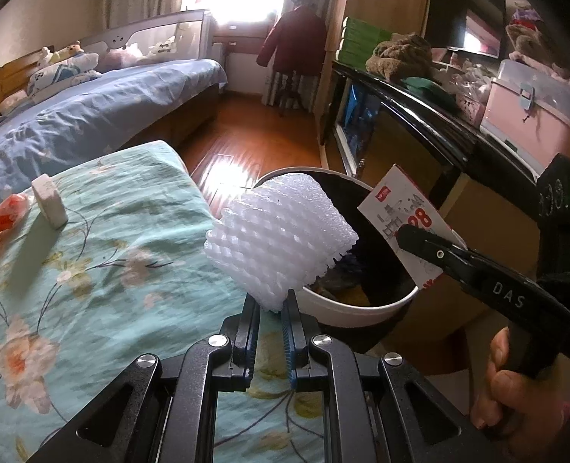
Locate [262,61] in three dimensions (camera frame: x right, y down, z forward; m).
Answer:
(-0.166, -1.464, 1.615)

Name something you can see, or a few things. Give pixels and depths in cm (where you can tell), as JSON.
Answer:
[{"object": "round white trash bin", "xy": [355, 314], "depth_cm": 16.0}, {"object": "carton", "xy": [404, 220], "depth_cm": 15.6}, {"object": "floral teal bedcover", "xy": [90, 292], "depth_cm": 15.0}, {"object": "red wrapper", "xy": [3, 220]}, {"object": "white block", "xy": [48, 201]}, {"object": "white foam fruit net", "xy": [279, 239]}]

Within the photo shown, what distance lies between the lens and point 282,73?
1.782 meters

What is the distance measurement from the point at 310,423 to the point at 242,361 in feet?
0.353

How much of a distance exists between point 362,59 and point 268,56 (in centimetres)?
90.3

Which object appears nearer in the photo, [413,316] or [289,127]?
[413,316]

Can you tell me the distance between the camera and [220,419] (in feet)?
0.373

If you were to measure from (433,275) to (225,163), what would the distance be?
4.108ft

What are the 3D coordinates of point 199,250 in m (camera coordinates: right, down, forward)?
(-0.080, 0.017, 0.208)

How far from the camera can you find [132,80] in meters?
0.636

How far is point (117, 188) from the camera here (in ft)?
0.807

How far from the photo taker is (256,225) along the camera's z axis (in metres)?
0.105

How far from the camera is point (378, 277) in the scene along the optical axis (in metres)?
0.288

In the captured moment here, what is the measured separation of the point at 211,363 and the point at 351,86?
3.857 ft

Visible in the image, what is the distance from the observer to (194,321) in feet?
0.529

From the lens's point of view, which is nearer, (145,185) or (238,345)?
(238,345)

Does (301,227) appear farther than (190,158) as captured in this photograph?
No

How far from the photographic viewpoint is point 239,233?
4.08 inches
